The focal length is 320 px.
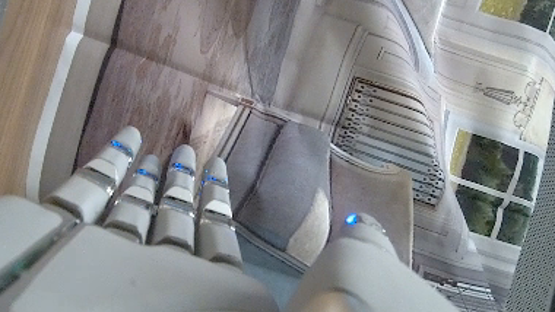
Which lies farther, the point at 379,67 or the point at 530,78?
the point at 530,78

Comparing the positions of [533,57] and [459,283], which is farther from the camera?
[533,57]

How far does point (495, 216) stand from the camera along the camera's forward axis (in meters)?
0.693

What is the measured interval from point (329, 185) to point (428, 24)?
1.093ft

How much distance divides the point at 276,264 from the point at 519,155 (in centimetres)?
50.4

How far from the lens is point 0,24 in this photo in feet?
0.819

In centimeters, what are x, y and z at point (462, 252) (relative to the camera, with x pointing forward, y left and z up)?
(57.8, -28.9, -14.7)

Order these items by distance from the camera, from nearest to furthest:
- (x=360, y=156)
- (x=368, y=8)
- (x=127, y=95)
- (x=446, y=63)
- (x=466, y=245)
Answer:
(x=127, y=95), (x=368, y=8), (x=360, y=156), (x=466, y=245), (x=446, y=63)

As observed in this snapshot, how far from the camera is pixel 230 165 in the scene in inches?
17.70

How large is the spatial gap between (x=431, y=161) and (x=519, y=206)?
0.918 ft

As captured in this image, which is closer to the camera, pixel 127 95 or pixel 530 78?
pixel 127 95

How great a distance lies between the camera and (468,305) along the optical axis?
597 millimetres

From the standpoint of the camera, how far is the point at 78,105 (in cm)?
39.1

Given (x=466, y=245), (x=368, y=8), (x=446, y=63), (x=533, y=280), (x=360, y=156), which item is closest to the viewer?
(x=368, y=8)

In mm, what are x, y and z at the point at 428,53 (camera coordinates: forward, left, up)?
(631, -256, 165)

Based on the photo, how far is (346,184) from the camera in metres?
0.533

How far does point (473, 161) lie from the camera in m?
0.686

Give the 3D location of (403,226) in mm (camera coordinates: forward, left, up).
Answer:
(555, -194, -106)

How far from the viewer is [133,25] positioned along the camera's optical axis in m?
0.433

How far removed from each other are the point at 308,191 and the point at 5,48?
15.83 inches

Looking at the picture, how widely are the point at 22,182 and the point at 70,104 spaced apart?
112mm

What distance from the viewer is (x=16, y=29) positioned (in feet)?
0.909

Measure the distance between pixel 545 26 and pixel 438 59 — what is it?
0.616 ft
